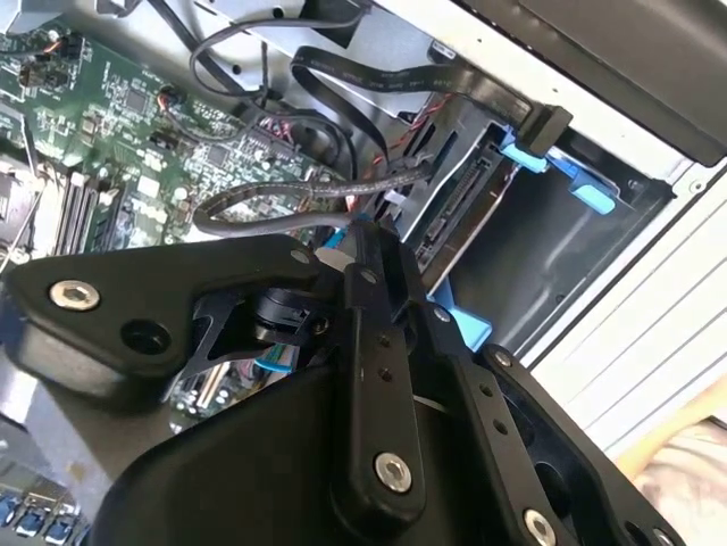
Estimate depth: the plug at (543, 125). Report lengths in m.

0.124 m.

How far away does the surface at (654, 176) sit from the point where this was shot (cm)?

14.9 cm.

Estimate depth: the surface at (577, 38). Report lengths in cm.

13.0 cm.

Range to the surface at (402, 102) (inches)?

8.2 in.

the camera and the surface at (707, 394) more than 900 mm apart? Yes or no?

No.

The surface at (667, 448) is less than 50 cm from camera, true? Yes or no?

No.

